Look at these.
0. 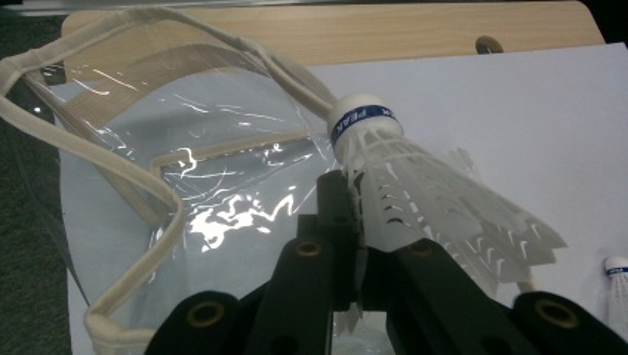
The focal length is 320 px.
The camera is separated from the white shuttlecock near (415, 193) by 9 cm.
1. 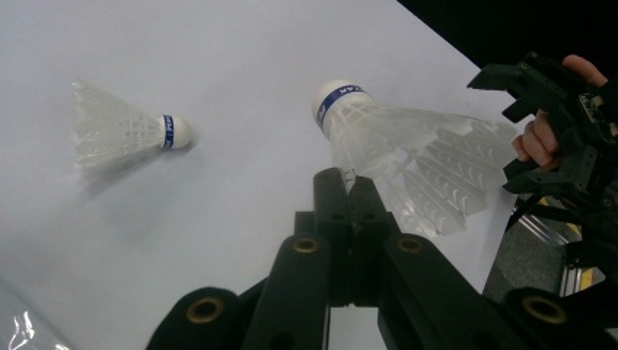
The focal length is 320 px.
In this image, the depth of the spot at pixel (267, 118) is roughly 31 cm.
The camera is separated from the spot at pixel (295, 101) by 33 cm.
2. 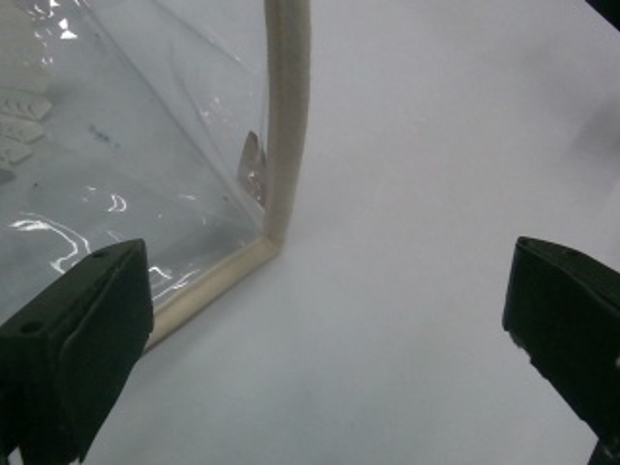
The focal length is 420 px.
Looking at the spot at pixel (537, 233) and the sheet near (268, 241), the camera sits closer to the sheet near (268, 241).
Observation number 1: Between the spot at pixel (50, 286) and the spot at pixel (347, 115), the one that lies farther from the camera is the spot at pixel (50, 286).
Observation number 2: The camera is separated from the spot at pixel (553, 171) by 32 cm.
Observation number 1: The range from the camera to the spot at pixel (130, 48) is 29 cm.
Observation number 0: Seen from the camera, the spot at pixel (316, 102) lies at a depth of 16 cm.
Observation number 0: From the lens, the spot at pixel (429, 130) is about 39 cm away.
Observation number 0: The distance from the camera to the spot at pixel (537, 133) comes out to 43 cm.
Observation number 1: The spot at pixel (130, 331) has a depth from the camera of 21 cm.
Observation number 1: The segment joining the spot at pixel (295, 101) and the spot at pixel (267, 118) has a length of 4 cm.
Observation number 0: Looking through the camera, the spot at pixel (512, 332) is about 5 cm away.
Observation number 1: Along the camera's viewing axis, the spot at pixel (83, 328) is 20 cm out.
